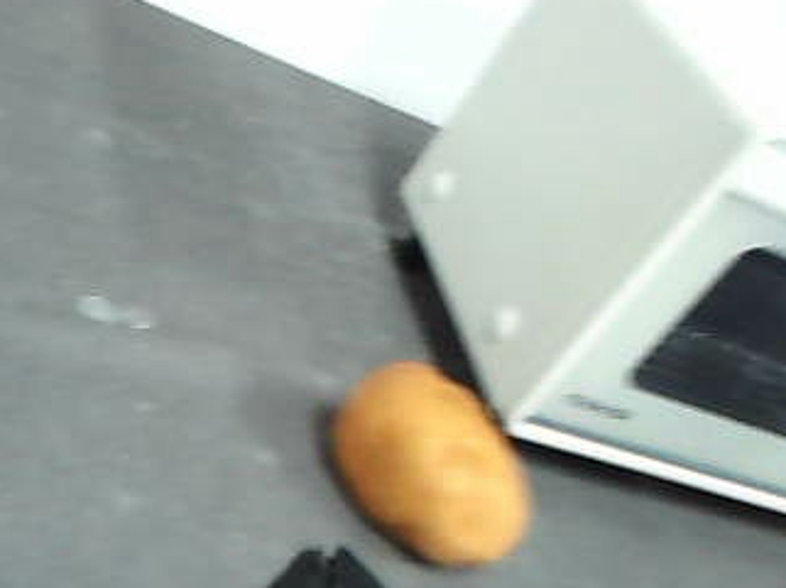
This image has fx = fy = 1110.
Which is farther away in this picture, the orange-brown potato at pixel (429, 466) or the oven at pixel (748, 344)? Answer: The oven lies farther out.
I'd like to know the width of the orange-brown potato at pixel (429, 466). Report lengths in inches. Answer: About 2.6 inches, judging by the image.
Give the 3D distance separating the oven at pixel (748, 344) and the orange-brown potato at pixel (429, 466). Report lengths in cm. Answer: approx 17.6 centimeters
